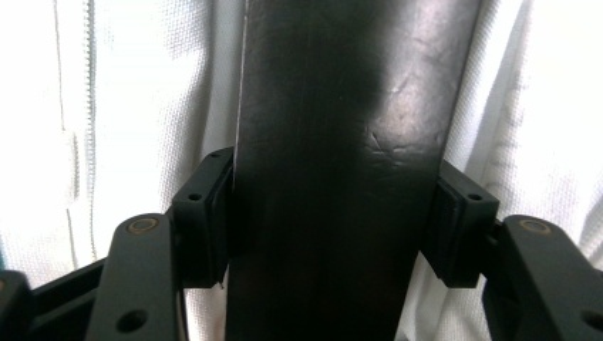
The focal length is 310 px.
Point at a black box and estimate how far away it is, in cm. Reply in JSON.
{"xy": [342, 142], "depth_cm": 7.2}
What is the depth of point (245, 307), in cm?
8.6
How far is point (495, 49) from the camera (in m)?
0.093
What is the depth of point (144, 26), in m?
0.085
